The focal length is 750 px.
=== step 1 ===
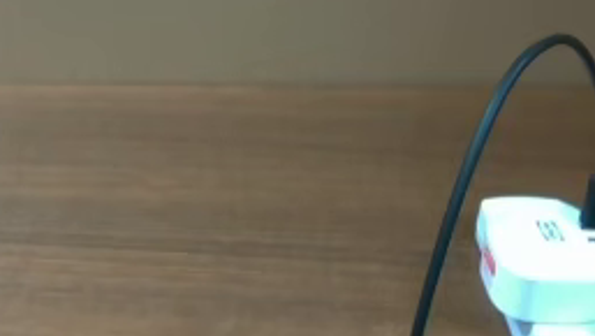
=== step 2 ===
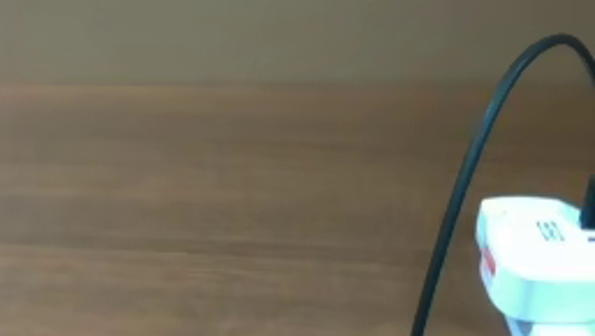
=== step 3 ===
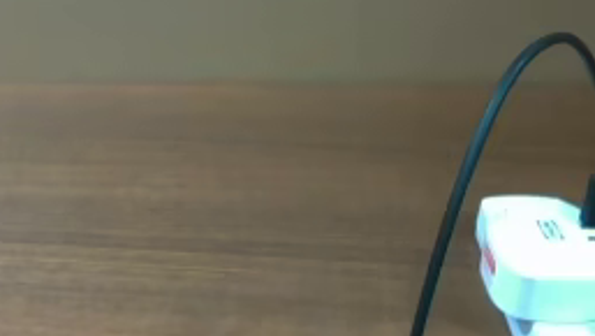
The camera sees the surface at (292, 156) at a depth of fifty-three centimetres.
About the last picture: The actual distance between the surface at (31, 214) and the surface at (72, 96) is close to seventeen centimetres.
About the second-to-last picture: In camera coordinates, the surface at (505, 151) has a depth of fifty-six centimetres.
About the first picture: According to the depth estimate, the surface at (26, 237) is forty-four centimetres from the camera.
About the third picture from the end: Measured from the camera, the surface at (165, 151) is fifty-three centimetres away.
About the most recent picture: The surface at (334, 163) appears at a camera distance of fifty-three centimetres.
